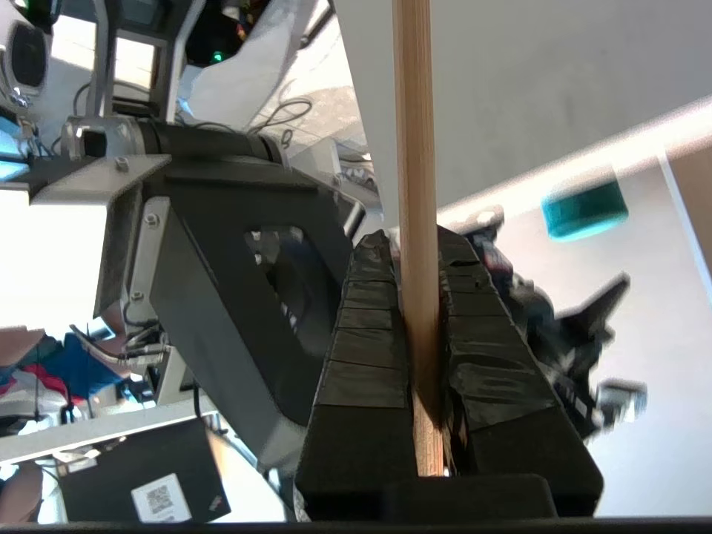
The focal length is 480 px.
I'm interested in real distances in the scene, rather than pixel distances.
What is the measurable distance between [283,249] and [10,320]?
0.232 m

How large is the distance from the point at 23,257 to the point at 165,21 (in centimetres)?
47.1

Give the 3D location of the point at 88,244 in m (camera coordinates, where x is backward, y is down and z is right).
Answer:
(-0.383, -0.018, -0.213)

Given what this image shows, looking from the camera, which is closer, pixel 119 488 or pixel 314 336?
pixel 314 336

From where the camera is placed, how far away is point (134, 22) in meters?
0.671

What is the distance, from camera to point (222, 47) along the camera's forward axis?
0.786 m

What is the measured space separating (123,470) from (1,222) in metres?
0.758

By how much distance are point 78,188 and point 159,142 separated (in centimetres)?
12.7

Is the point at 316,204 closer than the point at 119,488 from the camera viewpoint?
Yes

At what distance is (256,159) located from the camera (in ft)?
1.641

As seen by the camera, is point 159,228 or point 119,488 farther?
point 119,488

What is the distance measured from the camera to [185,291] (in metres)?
0.393

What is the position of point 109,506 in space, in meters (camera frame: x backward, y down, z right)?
(-0.900, 0.450, -0.465)

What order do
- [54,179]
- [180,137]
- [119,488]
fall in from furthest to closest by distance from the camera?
[119,488]
[180,137]
[54,179]

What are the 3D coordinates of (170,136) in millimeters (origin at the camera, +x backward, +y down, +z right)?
(-480, -129, -185)

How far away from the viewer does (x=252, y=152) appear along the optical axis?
0.520 metres

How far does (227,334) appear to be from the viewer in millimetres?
351

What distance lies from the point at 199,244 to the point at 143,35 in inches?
18.48

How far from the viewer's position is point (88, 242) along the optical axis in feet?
1.253

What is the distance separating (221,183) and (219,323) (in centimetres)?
14.2

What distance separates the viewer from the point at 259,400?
332mm

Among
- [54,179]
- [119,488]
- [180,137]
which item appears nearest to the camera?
[54,179]

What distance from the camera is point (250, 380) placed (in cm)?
33.6
